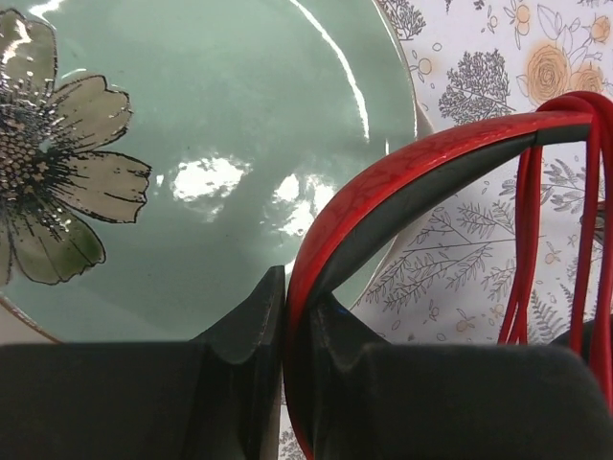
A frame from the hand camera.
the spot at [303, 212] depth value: 7 in.
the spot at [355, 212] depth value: 4 in.
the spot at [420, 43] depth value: 8 in.
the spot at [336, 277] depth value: 4 in.
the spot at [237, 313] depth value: 4 in.
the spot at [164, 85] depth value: 6 in.
